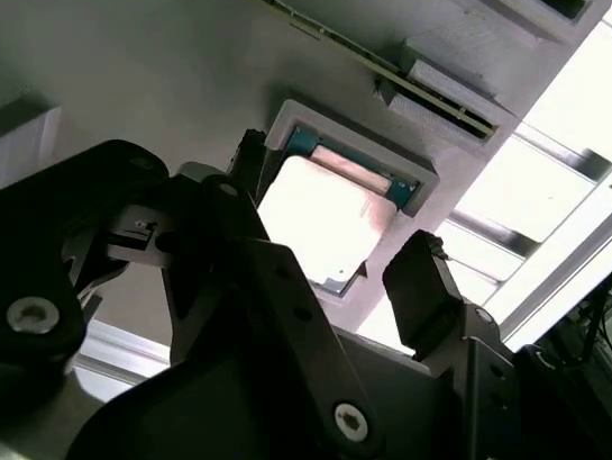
I want the one farther from the camera, the spot at pixel column 120, row 66 or the spot at pixel column 200, row 423.

the spot at pixel column 120, row 66

Which object lies further away from the lens, the spot at pixel column 34, row 319 or the spot at pixel column 432, row 146?

the spot at pixel column 432, row 146

Give the depth of the spot at pixel column 169, row 53 relative to the camera.

14.2 cm

